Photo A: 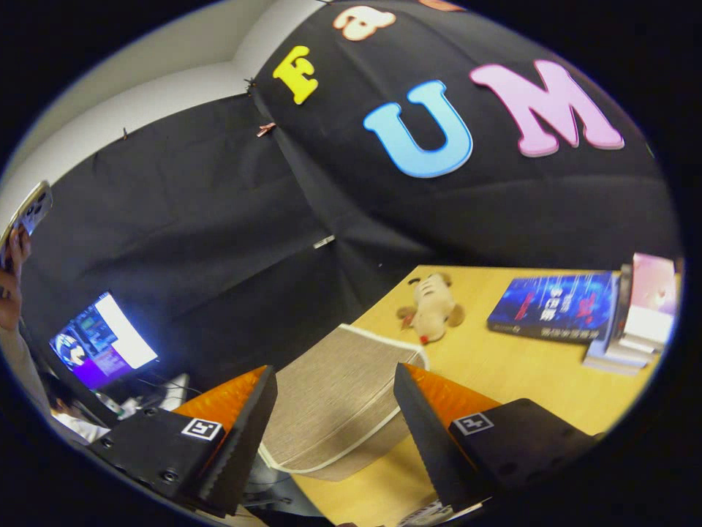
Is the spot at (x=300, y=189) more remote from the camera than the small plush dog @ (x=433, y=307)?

yep

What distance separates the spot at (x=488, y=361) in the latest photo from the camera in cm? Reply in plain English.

The scene depth at the spot at (x=488, y=361) in the latest photo is 38 cm.

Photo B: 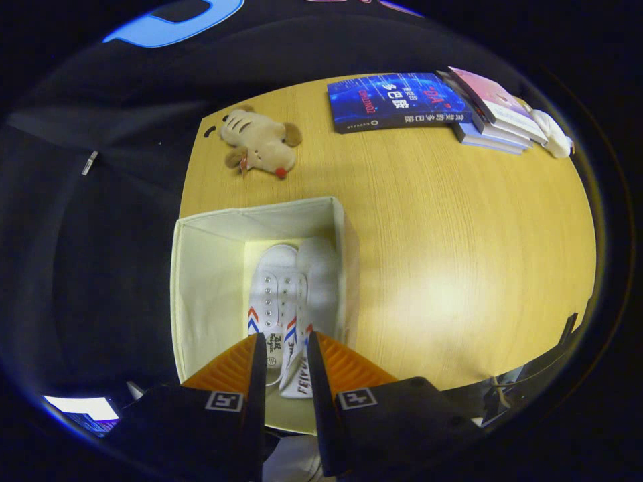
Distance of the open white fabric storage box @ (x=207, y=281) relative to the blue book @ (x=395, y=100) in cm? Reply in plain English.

Measured in 3D, the distance from the blue book @ (x=395, y=100) to the open white fabric storage box @ (x=207, y=281) is 48 cm.

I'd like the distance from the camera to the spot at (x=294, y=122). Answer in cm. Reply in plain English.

The camera sees the spot at (x=294, y=122) at a depth of 43 cm.

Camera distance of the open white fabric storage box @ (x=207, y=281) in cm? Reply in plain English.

The z-distance from the camera to the open white fabric storage box @ (x=207, y=281) is 28 cm.

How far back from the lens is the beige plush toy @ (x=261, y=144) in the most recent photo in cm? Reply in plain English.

The photo places the beige plush toy @ (x=261, y=144) in the most recent photo at a depth of 36 cm.

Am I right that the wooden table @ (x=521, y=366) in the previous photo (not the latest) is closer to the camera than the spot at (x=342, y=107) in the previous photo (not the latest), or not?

yep

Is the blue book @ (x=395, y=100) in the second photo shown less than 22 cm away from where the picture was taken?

nope

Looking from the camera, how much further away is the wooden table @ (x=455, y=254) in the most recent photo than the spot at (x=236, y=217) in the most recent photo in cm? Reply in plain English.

The range offset of the wooden table @ (x=455, y=254) in the most recent photo beyond the spot at (x=236, y=217) in the most recent photo is 6 cm.

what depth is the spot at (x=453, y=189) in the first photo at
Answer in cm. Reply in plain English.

Along the camera's viewing axis, the spot at (x=453, y=189) in the first photo is 70 cm out.

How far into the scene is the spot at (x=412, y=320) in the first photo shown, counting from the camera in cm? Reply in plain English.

The distance between the lens and the spot at (x=412, y=320) in the first photo shown is 57 cm.

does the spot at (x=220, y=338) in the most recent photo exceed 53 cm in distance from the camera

nope

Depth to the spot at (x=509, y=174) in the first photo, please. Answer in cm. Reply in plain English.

In camera coordinates, the spot at (x=509, y=174) in the first photo has a depth of 53 cm.

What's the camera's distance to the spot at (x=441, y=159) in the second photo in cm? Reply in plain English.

The spot at (x=441, y=159) in the second photo sits 33 cm from the camera.

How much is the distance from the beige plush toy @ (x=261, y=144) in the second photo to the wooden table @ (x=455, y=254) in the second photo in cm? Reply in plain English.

The distance separating the beige plush toy @ (x=261, y=144) in the second photo and the wooden table @ (x=455, y=254) in the second photo is roughly 40 cm.

